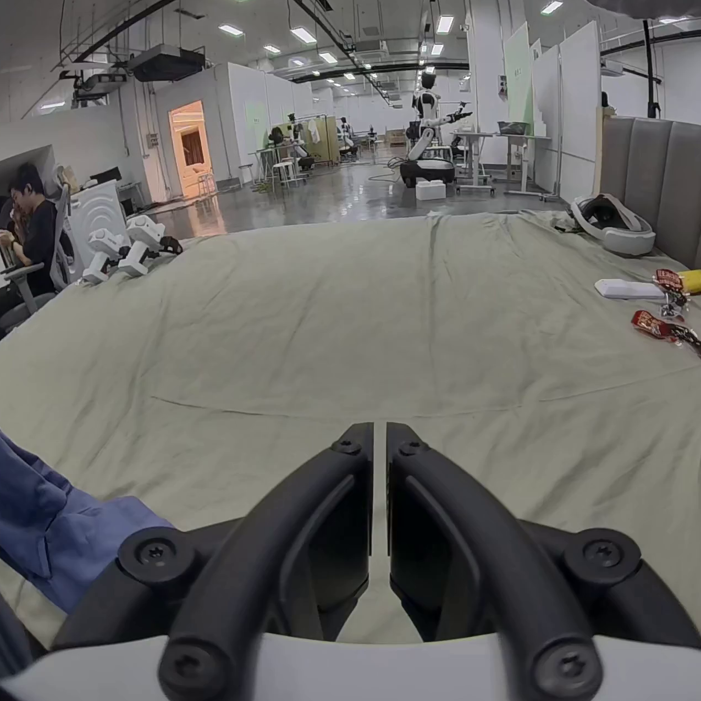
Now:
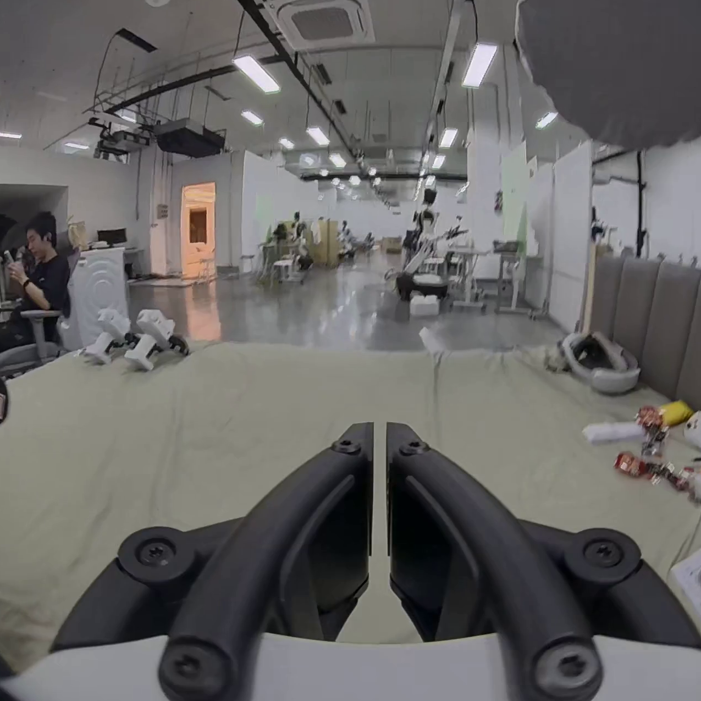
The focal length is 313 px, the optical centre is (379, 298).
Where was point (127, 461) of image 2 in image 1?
[115, 354]
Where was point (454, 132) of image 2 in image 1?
[450, 19]
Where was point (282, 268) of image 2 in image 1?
[282, 169]
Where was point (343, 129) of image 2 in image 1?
[330, 26]
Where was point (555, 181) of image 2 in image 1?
[562, 66]
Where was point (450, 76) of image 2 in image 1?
out of view
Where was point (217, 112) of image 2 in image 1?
[193, 31]
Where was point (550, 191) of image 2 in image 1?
[556, 74]
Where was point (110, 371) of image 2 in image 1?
[106, 287]
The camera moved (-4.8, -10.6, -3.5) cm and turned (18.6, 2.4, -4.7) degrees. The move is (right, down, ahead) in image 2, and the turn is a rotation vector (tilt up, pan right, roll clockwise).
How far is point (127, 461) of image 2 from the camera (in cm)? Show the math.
In image 1: (115, 354)
Lens distortion: too large to triangulate
Estimated depth ≈ 39.0 cm
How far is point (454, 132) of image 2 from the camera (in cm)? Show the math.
In image 1: (450, 19)
Lens distortion: too large to triangulate
Estimated depth ≈ 632.5 cm
